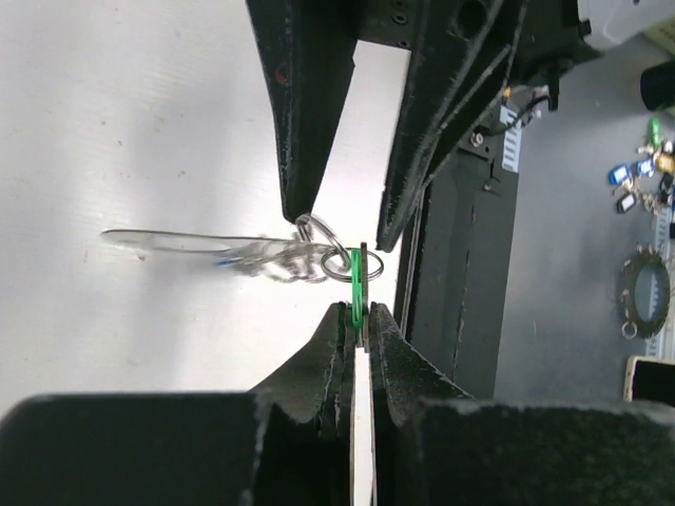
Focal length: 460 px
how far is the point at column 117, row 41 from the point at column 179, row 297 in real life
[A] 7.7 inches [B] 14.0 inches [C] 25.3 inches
A
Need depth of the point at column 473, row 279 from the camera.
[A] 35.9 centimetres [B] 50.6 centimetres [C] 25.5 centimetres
B
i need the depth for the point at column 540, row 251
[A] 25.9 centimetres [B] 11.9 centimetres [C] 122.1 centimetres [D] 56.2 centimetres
D
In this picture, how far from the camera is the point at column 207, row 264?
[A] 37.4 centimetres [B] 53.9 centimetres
A
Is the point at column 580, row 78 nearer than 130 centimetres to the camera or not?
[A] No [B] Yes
B
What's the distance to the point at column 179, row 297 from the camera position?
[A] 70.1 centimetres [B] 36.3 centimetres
B
